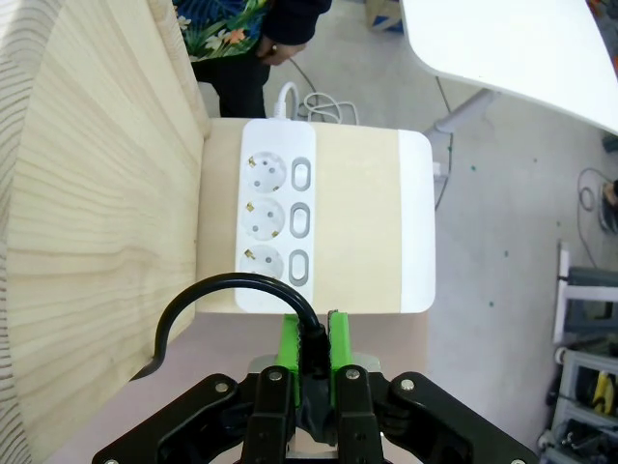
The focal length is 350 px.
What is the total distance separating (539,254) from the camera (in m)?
1.48

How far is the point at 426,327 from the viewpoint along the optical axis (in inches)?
16.26

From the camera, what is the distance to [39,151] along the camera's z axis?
75 mm

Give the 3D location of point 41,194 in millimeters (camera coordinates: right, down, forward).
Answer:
(-77, -13, 79)

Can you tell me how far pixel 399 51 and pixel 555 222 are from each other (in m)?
1.17

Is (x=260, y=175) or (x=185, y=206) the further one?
(x=260, y=175)

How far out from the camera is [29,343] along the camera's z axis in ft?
0.23

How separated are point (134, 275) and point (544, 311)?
6.023 feet

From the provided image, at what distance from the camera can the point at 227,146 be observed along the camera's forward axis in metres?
0.35

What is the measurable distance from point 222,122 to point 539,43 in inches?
24.55

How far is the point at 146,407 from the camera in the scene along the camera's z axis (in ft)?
1.18

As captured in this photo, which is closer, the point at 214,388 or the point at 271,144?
the point at 214,388

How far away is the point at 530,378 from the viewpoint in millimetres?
1417

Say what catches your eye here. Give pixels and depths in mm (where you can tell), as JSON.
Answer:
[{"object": "cable", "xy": [208, 291]}, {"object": "white power strip", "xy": [275, 227], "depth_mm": 308}]

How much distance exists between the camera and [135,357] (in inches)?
6.27

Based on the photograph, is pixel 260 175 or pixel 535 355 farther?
pixel 535 355

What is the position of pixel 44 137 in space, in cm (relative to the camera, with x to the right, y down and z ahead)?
(-7.6, -2.9, 7.7)

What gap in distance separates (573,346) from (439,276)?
948 mm
